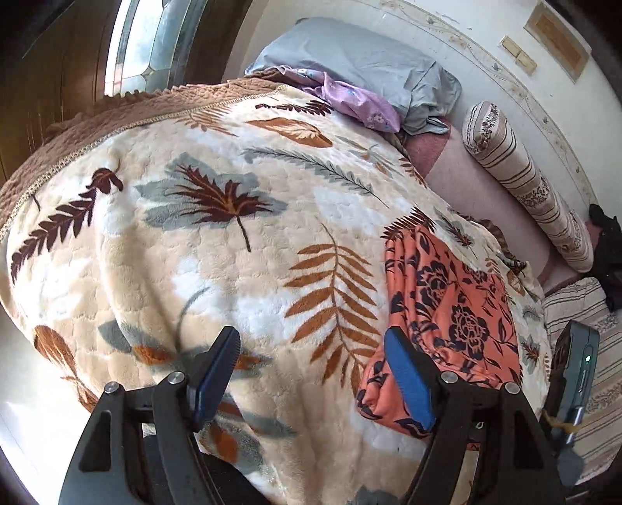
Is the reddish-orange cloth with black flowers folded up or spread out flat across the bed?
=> The reddish-orange cloth is folded up.
depth from camera for the purple cloth at <358, 97>
Measure in inches. Number only.
=> 19
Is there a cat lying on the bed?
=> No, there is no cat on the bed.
the spot at <337, 407> vs the leaf-patterned blanket at <233, 232>, which is further away
=> leaf-patterned blanket at <233, 232>
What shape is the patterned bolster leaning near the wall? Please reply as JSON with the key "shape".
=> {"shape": "cylindrical"}
